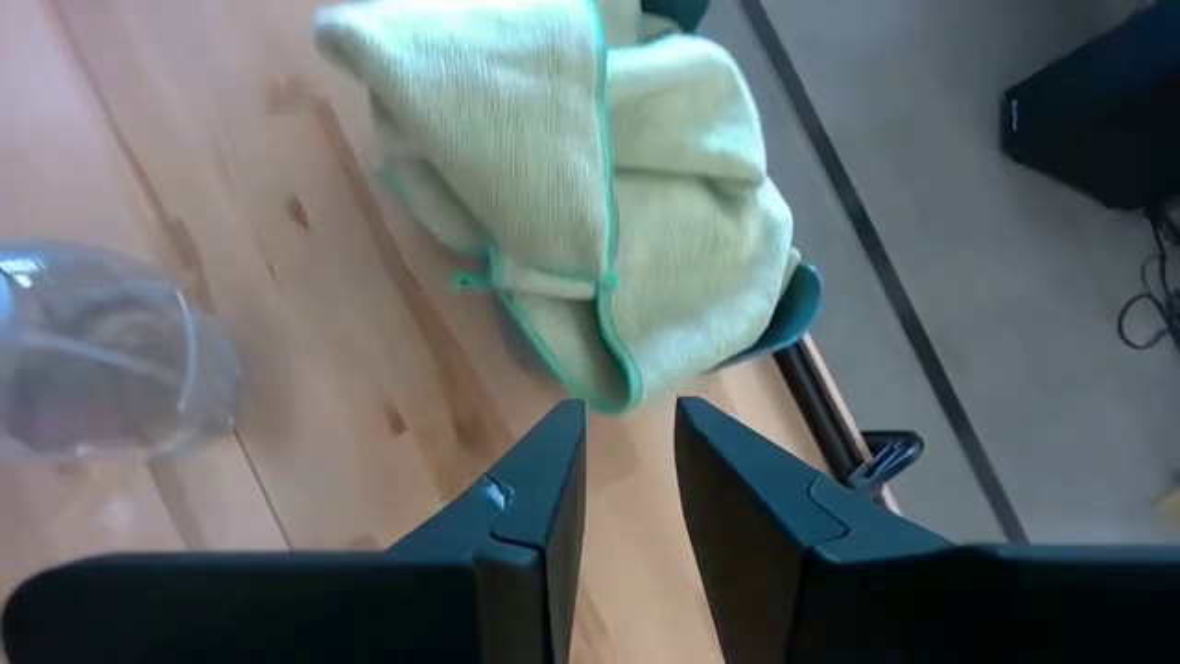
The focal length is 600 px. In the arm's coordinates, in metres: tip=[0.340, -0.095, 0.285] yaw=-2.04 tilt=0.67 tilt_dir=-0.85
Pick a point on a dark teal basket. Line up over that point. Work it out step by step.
Dark teal basket: pixel (795, 307)
Where the gripper would land: (475, 469)
Offset right in the picture ≈ 0.170 m
Offset up in the picture ≈ 0.092 m
Picture right, in the arm's axes = (cos(yaw), sin(yaw)) = (cos(-2.04), sin(-2.04)) = (-0.452, -0.892)
Picture up, in the arm's axes = (-sin(yaw), cos(yaw)) = (0.892, -0.452)
Move = offset right * picture right + offset up * picture up = 0.170 * (-0.452, -0.892) + 0.092 * (0.892, -0.452) = (0.005, -0.193) m
Target = tip + move = (0.340, -0.095) + (0.005, -0.193) = (0.345, -0.288) m
Distance to move = sqrt(0.005^2 + (-0.193)^2) = 0.193 m
Lined up before moving (within 0.02 m)? 0.193 >= 0.02, so no
